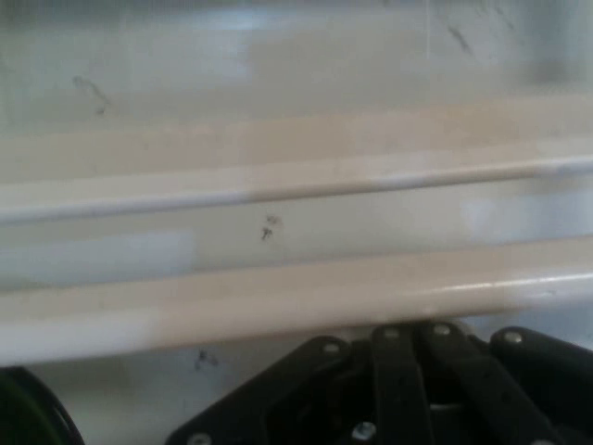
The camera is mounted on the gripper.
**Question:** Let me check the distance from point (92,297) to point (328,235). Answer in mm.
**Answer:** about 154 millimeters

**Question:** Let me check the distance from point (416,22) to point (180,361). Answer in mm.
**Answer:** about 233 millimeters

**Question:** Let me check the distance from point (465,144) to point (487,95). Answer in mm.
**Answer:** about 193 millimeters

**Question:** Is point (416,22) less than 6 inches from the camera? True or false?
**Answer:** false

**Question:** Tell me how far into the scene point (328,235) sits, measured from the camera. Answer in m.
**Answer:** about 0.299 meters

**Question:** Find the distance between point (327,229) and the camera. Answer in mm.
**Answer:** about 301 millimeters

